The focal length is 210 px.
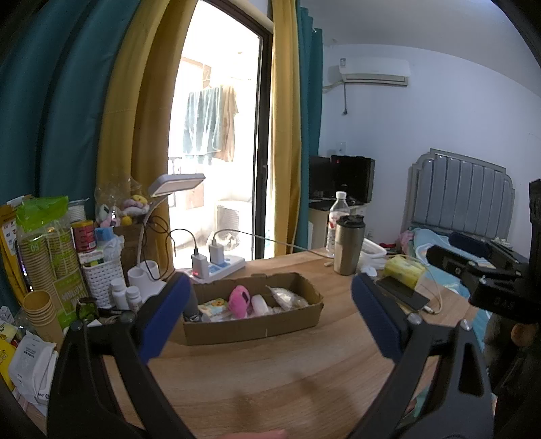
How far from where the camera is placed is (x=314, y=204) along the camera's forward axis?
1.60m

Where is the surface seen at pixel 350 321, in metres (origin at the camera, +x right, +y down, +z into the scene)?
(0.174, 0.221, 0.379)

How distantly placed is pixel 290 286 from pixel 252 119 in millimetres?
1269

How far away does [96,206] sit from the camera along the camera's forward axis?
0.43m

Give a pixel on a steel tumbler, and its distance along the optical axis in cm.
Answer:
(348, 244), 54.3 cm

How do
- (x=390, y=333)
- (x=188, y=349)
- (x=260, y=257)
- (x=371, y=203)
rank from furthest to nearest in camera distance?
(x=371, y=203) → (x=260, y=257) → (x=188, y=349) → (x=390, y=333)

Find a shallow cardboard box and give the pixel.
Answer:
(256, 324)

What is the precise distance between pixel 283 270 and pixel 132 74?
2.520ft

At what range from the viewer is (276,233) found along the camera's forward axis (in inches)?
48.99

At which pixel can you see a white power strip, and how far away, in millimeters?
(220, 266), 565 millimeters

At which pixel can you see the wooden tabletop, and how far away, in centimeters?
(270, 378), 25.5 centimeters

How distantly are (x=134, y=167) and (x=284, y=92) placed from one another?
0.92 meters

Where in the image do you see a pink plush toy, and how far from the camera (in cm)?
(239, 298), 37.3 cm

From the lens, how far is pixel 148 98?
49.5 centimetres

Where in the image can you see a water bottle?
(338, 216)

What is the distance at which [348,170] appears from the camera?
193.0cm

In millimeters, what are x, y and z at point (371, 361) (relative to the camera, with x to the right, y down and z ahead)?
(180, 251, 267)

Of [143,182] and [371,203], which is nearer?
[143,182]

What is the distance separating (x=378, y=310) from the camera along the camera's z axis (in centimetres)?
7.8

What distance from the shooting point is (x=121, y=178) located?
0.48 m

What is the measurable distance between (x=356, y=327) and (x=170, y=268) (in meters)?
0.53

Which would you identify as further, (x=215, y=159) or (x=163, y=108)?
(x=215, y=159)

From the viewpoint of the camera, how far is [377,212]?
2102mm
